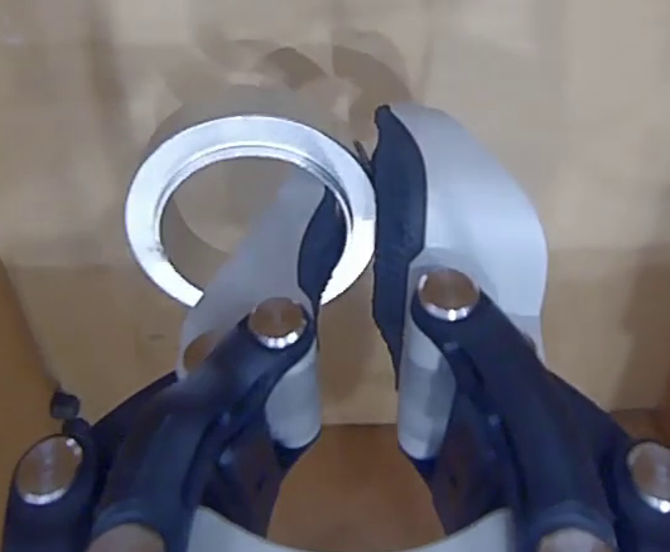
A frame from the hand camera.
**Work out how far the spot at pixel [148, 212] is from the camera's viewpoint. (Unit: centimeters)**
12.2 cm

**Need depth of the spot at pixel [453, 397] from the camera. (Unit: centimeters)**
8.8 cm

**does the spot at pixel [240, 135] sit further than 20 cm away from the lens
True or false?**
False

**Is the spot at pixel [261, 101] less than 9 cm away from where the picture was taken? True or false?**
False

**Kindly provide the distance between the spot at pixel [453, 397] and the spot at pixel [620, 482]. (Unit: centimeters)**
2.4 cm

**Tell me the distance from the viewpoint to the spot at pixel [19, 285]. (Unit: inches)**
7.4 in

